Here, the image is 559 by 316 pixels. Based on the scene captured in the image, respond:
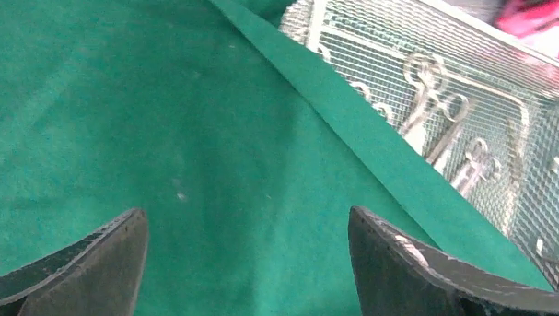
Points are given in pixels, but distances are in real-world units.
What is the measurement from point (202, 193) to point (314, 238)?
0.264ft

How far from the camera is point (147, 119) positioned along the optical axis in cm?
26.3

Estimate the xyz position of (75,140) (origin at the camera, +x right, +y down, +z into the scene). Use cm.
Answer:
(-13.4, -1.1, 25.0)

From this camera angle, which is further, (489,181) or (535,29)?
(489,181)

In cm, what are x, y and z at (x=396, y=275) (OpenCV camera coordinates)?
(2.9, 2.9, 10.0)

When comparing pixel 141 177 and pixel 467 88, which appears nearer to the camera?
pixel 141 177

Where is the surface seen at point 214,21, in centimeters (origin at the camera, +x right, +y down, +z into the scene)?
(-4.3, -8.9, 25.8)

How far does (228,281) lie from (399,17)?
0.800 feet

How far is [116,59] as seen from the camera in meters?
0.26

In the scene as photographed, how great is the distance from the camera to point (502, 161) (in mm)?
450

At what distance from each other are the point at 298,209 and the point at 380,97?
0.16 m

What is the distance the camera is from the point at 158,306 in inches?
10.22

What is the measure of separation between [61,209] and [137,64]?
0.11m

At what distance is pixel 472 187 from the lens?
429mm

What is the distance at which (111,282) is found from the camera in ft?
0.35

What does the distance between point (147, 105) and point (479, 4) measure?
0.35m

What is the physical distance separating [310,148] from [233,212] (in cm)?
6.4

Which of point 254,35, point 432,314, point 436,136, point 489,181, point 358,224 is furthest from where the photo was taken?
point 489,181

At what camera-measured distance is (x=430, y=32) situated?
350 mm

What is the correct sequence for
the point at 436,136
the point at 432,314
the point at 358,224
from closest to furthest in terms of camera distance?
the point at 432,314
the point at 358,224
the point at 436,136

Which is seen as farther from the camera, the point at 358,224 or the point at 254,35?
the point at 254,35

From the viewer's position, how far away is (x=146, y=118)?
0.26m

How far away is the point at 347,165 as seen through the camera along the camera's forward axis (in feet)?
0.89
